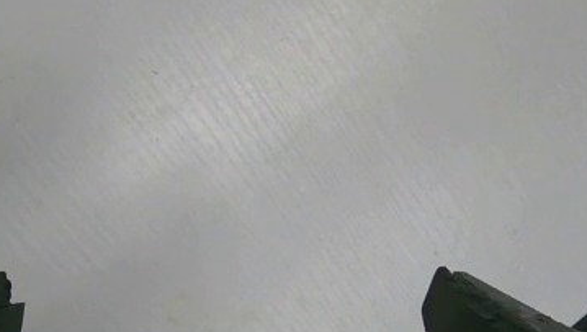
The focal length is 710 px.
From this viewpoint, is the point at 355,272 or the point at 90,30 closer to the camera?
the point at 90,30

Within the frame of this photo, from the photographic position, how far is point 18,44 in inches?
12.14

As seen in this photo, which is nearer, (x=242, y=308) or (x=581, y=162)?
(x=242, y=308)

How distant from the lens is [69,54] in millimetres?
314

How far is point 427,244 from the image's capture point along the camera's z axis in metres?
0.364

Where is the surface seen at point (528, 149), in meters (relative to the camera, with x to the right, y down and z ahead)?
(0.121, -0.008, 0.377)

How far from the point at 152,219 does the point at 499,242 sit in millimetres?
179

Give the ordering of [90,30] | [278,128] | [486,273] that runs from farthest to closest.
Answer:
[486,273] > [278,128] > [90,30]

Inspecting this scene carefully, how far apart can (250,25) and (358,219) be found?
10.7cm

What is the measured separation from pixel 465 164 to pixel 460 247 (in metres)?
0.043

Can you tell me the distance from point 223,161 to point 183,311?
7.4 cm

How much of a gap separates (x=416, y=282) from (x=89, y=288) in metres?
0.162

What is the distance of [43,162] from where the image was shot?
1.025 feet

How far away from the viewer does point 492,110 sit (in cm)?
37.1

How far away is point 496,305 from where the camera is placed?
12.1 centimetres

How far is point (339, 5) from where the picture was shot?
0.347m

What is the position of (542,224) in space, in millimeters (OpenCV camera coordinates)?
(129, 31, 381)

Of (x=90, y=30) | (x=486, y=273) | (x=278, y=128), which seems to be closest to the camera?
(x=90, y=30)

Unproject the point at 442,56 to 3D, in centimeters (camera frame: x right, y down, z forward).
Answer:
(7.3, -5.4, 36.2)

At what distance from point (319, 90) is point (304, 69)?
0.041 ft

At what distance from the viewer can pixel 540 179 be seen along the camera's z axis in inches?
14.95

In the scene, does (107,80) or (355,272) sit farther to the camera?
(355,272)

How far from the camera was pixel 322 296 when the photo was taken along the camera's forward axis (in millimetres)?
350
